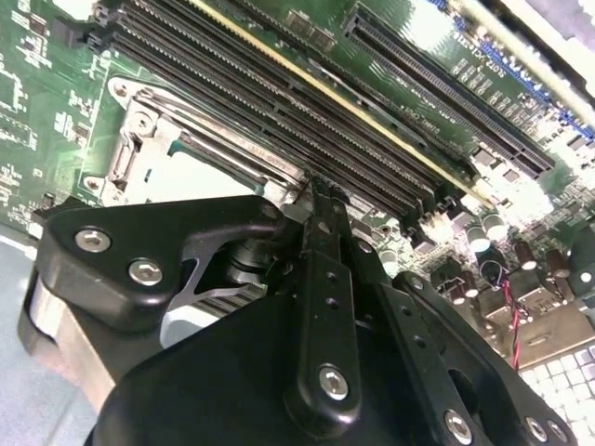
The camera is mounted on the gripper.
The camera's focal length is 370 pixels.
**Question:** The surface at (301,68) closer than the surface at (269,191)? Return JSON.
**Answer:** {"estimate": true}

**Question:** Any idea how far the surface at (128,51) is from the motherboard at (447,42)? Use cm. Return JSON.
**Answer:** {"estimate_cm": 10.7}

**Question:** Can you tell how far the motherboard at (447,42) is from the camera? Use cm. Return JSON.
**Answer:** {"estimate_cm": 11.7}

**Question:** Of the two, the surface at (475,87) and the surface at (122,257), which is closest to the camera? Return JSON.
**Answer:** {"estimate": "surface at (122,257)"}

